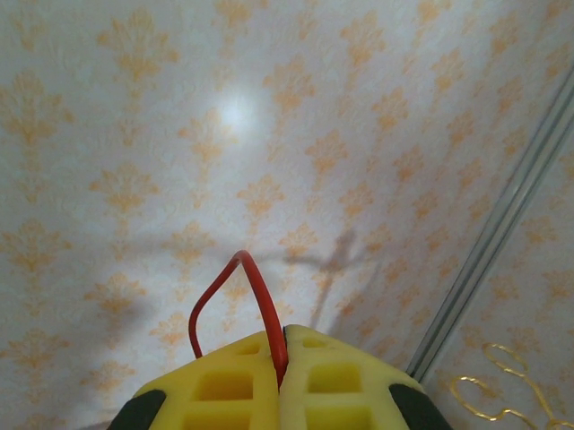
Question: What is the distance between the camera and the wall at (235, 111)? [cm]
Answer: 33.7cm

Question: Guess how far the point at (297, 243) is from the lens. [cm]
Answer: 45.9cm

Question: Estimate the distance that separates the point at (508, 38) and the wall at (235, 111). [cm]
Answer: 38.2cm

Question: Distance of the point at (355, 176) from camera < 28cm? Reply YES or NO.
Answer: NO

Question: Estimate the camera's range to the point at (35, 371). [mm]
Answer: 370mm

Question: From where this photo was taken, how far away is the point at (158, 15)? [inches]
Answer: 10.7in

